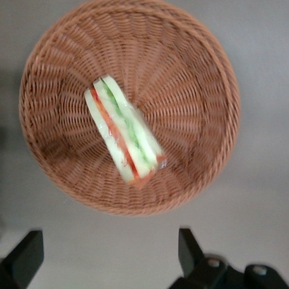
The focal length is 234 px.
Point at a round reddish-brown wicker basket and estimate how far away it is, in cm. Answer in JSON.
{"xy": [190, 72], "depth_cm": 32.7}
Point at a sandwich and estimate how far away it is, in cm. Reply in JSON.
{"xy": [124, 137], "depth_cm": 27.0}
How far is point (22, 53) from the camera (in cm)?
33.1
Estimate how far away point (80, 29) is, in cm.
28.4
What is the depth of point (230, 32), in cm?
31.2
